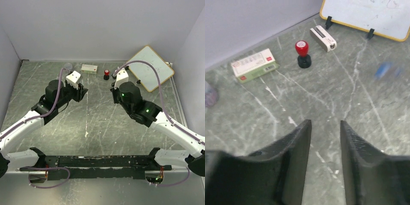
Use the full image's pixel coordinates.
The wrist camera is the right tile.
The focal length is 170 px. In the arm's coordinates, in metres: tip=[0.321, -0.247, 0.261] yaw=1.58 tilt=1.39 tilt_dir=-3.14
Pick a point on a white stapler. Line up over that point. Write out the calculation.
White stapler: at (323, 38)
Spot straight below the gripper: (331, 169)
Offset right in the picture ≈ -0.032 m
Offset up in the picture ≈ 0.373 m
Picture right, in the arm's axes = (cos(yaw), sin(yaw)) = (cos(1.58), sin(1.58)) = (-0.009, 1.000)
Picture up, in the arm's axes = (-sin(yaw), cos(yaw)) = (-1.000, -0.009)
Move = offset right × picture right + offset up × picture up = -0.032 × (-0.009, 1.000) + 0.373 × (-1.000, -0.009) = (-0.373, -0.035) m
Goal = tip + move = (0.321, -0.247) + (-0.373, -0.035) = (-0.052, -0.282) m
Length of the move = √((-0.373)² + (-0.035)²) = 0.375 m
Lined up before moving (within 0.02 m)? 0.375 ≥ 0.02, so no
